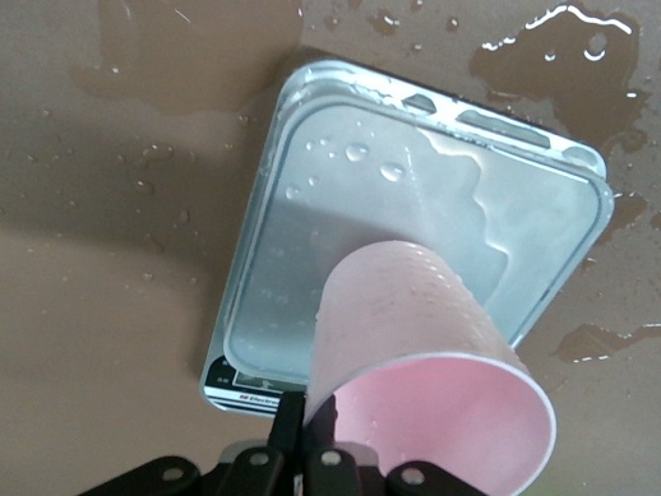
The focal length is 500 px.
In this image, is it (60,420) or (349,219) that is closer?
(349,219)

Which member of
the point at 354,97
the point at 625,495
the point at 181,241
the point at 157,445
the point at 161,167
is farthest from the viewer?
the point at 625,495

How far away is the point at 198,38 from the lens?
7.52 inches

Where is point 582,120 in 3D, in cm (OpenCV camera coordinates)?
(11.3, -5.7, 22.0)

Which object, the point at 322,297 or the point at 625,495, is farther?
the point at 625,495

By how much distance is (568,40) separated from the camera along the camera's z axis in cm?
19.9

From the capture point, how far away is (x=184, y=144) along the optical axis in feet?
0.70

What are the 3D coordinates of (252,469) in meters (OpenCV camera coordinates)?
(-0.018, 0.051, 0.113)

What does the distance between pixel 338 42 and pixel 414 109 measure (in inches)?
1.71

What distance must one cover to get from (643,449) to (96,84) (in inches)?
17.27

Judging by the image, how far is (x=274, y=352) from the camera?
23.6 centimetres

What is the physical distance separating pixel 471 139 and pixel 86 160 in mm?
162

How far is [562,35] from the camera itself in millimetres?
198

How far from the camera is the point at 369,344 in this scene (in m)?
0.14

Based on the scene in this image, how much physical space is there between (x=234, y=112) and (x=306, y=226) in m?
0.06

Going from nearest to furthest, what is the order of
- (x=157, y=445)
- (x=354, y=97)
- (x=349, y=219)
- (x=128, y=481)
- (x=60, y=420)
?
(x=128, y=481), (x=354, y=97), (x=349, y=219), (x=60, y=420), (x=157, y=445)

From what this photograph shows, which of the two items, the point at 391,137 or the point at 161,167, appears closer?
the point at 391,137

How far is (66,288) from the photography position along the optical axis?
255mm

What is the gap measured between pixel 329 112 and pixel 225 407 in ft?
0.61

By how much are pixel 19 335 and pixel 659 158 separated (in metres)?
0.34

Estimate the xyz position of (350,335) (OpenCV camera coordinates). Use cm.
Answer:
(0.6, 2.6, 14.8)

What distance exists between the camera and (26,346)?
27.5 cm

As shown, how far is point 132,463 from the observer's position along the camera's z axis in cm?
34.3
